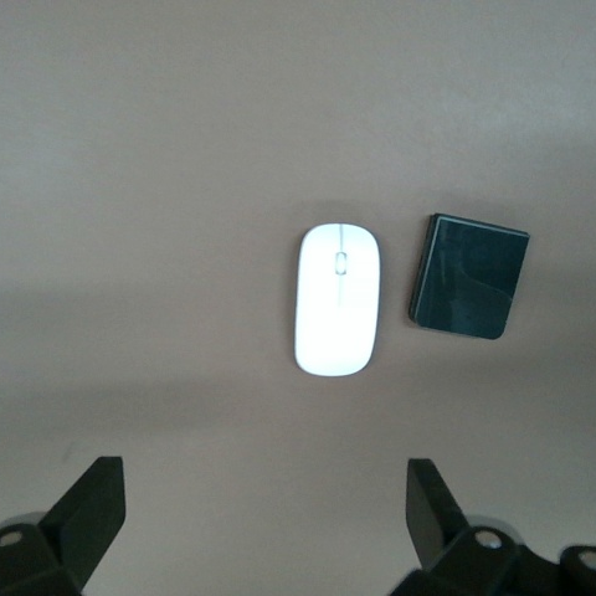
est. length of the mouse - 109 millimetres
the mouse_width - 57 millimetres
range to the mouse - 334 millimetres
